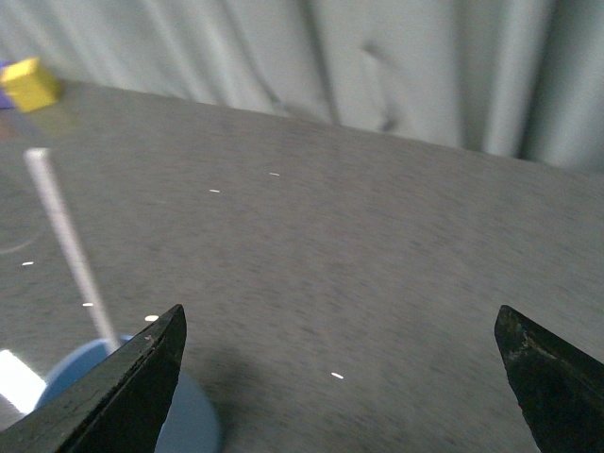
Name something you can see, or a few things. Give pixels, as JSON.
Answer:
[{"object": "stick", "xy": [69, 241]}]

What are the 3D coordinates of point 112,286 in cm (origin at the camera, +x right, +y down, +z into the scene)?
(-19.6, 5.7, 38.7)

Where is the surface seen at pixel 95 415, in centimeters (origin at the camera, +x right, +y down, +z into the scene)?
(-3.5, 3.1, 6.3)

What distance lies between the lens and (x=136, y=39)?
1.789ft

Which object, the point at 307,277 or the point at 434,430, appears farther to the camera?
the point at 307,277

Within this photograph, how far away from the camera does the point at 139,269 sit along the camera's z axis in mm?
394

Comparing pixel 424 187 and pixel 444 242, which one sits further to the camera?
pixel 424 187

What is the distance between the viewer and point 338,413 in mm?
266

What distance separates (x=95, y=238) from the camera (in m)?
0.438

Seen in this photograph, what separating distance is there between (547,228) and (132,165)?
49.2cm

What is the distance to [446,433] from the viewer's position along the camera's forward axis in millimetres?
244

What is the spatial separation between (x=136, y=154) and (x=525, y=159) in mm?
492

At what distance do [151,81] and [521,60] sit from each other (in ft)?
1.732

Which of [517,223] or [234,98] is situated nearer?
[517,223]

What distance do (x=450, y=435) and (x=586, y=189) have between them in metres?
0.254

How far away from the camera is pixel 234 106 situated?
54.7cm

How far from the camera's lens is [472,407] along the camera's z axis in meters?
0.250

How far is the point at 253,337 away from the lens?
0.317 meters
